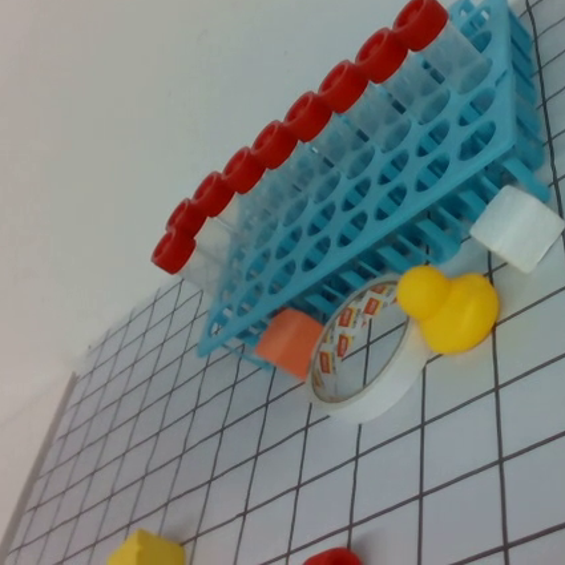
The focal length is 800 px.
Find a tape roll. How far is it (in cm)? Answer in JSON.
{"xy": [356, 404], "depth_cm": 41.3}
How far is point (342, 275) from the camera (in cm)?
45.8
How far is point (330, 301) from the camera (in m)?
0.48
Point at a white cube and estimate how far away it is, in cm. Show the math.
Position in the image: (516, 226)
Endpoints: (487, 205), (547, 249)
Apparent size = √((547 - 487)² + (249 - 205)²) = 74 px
Physical size ≈ 3.7 cm
Depth = focal length × physical size / apparent size = 800 × 3.7 / 74 = 40.0 cm
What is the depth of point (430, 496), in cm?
36.1
